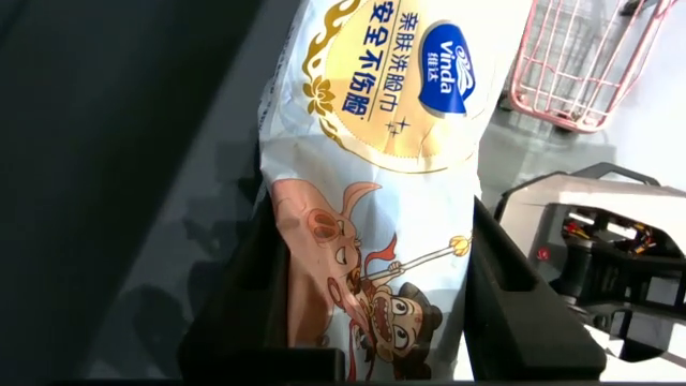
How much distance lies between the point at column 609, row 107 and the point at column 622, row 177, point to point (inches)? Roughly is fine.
11 inches
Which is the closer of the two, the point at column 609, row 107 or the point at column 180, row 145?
the point at column 180, row 145
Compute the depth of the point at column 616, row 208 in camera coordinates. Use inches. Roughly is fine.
33 inches
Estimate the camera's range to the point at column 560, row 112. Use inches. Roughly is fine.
42 inches
